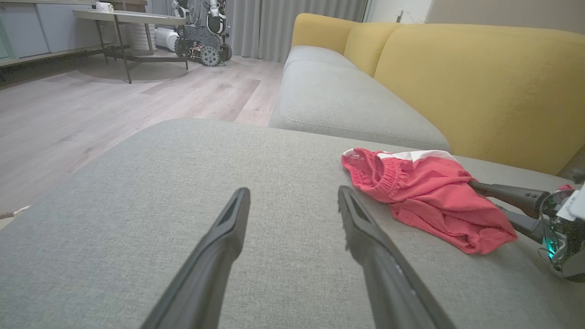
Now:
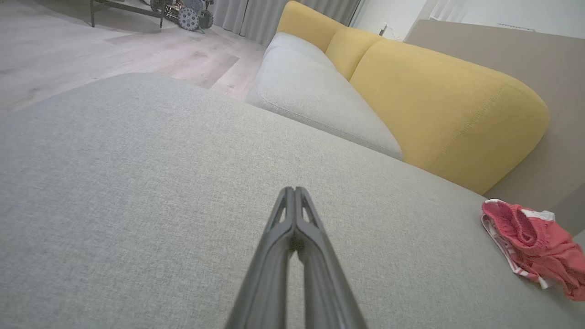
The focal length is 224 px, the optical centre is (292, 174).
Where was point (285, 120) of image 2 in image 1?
[310, 137]
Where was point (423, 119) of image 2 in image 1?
[466, 101]
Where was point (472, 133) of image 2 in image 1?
[530, 106]
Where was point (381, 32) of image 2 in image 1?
[398, 18]
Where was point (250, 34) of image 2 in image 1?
[267, 55]
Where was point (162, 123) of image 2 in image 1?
[187, 169]
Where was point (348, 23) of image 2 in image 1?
[361, 19]
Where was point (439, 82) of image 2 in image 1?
[476, 57]
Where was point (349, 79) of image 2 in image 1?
[373, 75]
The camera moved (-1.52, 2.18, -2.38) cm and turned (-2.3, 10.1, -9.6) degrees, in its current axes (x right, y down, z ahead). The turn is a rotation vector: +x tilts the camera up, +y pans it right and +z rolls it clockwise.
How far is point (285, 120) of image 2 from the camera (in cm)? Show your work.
Same point in image 1: (310, 137)
Lens distortion: small
With the camera's turn undone = (310, 137) rotated by (2.3, -10.1, 9.6) degrees = (277, 128)
Shift in x = 277 - 285 = -8 px, too small to triangulate
Estimated depth ≈ 47.7 cm
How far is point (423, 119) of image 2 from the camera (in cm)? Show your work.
Same point in image 1: (466, 101)
Lens distortion: small
With the camera's turn undone = (466, 101) rotated by (2.3, -10.1, 9.6) degrees = (420, 124)
Shift in y = 124 - 119 = 5 px, too small to triangulate
Estimated depth ≈ 79.1 cm
